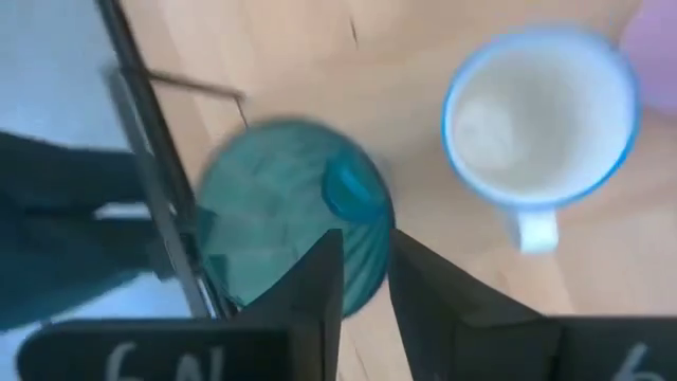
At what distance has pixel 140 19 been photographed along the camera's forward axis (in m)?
0.381

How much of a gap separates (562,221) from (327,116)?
0.657ft

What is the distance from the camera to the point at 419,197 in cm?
28.3

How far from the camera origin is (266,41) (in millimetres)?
346

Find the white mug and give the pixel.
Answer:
(535, 116)

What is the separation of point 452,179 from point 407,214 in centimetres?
4.5

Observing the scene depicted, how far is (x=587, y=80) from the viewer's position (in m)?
0.168

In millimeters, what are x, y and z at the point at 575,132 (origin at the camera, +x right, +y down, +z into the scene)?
(121, -30, 173)

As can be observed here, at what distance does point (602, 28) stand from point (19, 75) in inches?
61.54

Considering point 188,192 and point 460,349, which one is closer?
point 460,349

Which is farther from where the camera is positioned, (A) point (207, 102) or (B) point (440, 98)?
(A) point (207, 102)

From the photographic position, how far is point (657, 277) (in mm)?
280

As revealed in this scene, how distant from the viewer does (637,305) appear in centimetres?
28.7

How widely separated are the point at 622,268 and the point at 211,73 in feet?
1.401

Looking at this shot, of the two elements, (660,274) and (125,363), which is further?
(660,274)

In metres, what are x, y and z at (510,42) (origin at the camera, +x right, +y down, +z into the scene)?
(0.085, -0.073, 0.168)

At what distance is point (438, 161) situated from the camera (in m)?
0.275

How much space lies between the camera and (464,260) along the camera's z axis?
32.0cm
